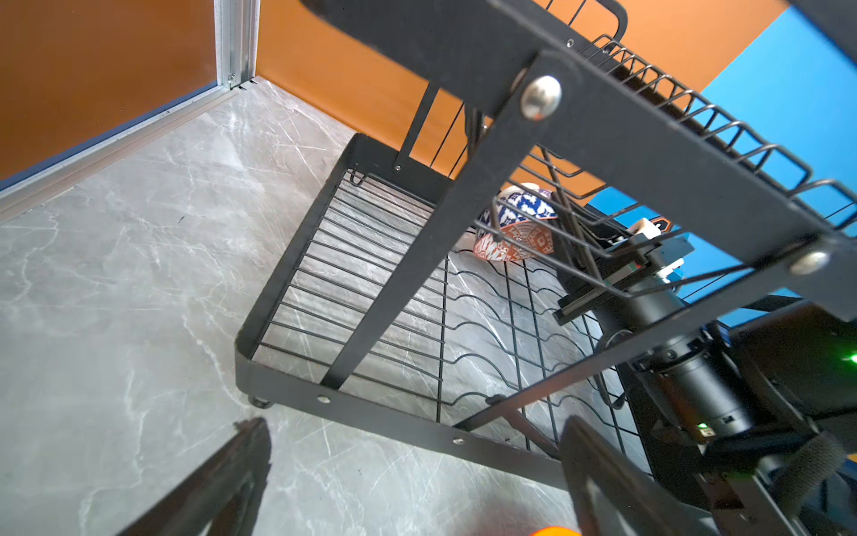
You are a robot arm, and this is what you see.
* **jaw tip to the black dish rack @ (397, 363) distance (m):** 0.193
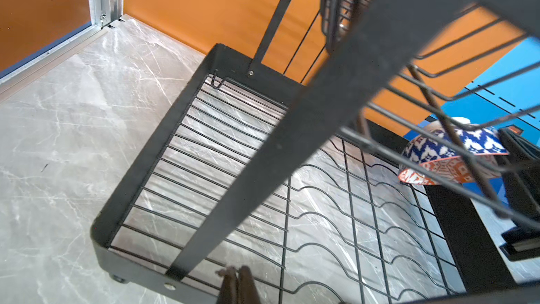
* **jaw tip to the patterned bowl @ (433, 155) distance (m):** 0.310
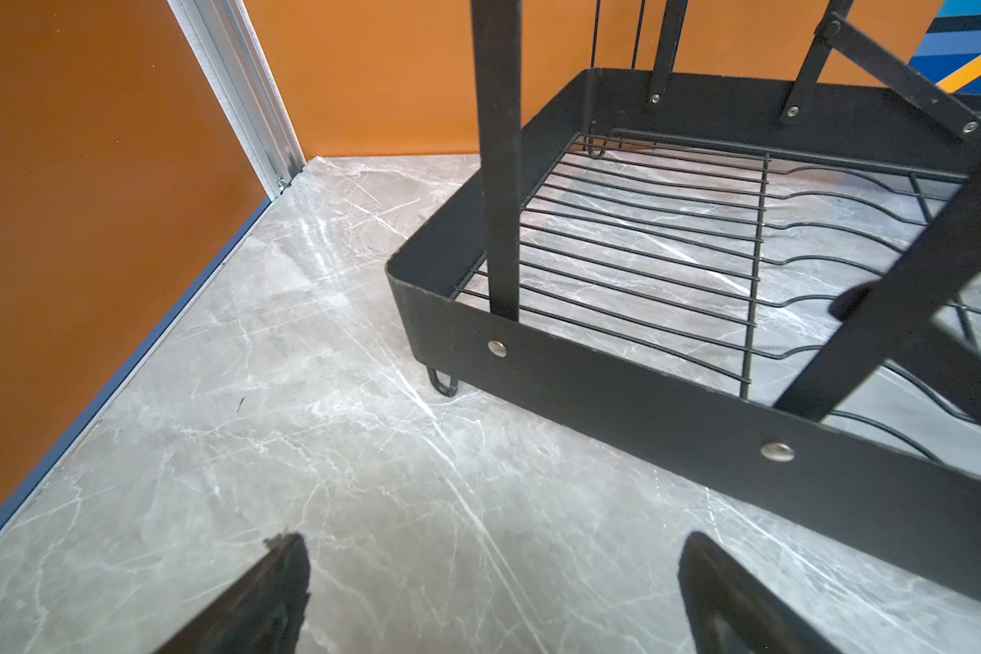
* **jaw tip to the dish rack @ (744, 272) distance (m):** 0.239
